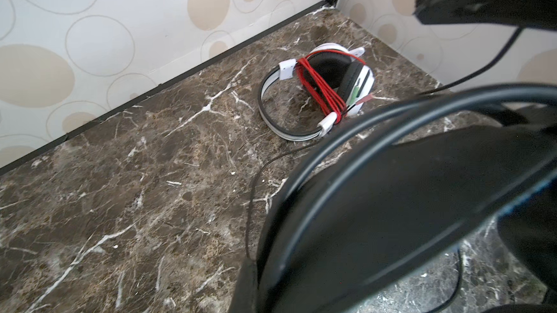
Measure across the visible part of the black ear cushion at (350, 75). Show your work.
Actual size ≈ 7.3 cm
Edges: (341, 98), (357, 61)
Apparent size = √((357 − 341)² + (98 − 61)²) = 40 px
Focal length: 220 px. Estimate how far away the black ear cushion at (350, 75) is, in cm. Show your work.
Depth = focal length × actual size / apparent size = 220 × 7.3 / 40 = 40.1 cm
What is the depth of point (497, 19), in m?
0.119
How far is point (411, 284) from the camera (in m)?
0.334
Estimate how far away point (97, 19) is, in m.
0.346
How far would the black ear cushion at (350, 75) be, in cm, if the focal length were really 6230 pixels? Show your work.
Depth = focal length × actual size / apparent size = 6230 × 7.3 / 40 = 1137.0 cm
